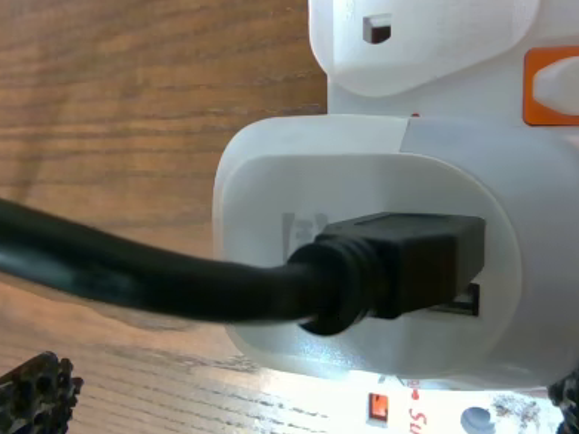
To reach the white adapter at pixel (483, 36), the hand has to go right.
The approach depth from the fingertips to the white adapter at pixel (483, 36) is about 0.030 meters.
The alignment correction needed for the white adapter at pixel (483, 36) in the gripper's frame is 0.039 meters right and 0.062 meters up.
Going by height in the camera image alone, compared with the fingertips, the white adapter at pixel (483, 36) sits higher.
